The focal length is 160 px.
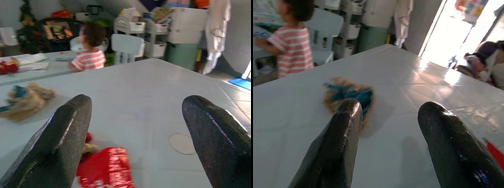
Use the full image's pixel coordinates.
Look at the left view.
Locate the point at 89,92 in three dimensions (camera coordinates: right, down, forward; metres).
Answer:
(-0.092, 0.000, 0.408)

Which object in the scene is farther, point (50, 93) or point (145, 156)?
point (50, 93)

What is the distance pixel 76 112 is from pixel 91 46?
1.083 meters

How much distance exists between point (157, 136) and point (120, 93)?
17.2 cm

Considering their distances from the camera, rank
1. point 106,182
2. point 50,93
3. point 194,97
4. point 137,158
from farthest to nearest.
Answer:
point 50,93, point 137,158, point 106,182, point 194,97

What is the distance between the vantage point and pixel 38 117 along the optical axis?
0.303 m

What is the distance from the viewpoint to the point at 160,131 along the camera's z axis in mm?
300

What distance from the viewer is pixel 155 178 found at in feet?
0.704

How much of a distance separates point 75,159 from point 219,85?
1.871ft

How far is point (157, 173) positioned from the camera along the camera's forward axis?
0.727 ft

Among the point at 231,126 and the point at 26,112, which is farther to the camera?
the point at 26,112

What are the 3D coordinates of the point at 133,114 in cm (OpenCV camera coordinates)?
(1.7, 4.8, 34.0)

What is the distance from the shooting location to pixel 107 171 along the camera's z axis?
0.614 feet

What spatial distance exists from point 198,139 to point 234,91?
20.23 inches

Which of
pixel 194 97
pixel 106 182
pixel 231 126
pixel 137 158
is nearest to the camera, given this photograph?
pixel 231 126

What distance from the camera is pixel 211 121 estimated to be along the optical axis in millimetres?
70

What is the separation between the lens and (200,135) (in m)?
0.081

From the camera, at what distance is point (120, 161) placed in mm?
203

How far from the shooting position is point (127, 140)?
273 millimetres

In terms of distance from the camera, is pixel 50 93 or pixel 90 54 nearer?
pixel 50 93

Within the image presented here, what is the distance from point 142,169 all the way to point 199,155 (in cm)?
16.0

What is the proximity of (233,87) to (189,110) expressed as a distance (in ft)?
1.764

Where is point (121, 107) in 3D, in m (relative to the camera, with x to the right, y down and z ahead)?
(-0.008, 0.034, 0.362)
